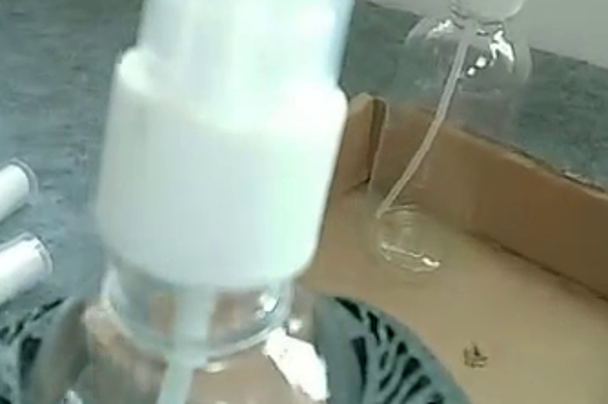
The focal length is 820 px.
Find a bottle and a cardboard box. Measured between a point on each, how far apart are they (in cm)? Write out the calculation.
Bottle: pixel (466, 60), depth ~ 25.1 cm
Cardboard box: pixel (607, 332), depth ~ 28.6 cm
Difference in the image plane ~ 10.7 cm
Depth difference = 28.6 - 25.1 = 3.5 cm
Total distance = sqrt(difference in the image plane**2 + depth difference**2) = sqrt(10.7**2 + 3.5**2) = 11.3 cm
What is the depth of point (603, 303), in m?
0.30
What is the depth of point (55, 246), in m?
0.30
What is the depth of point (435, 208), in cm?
29.7
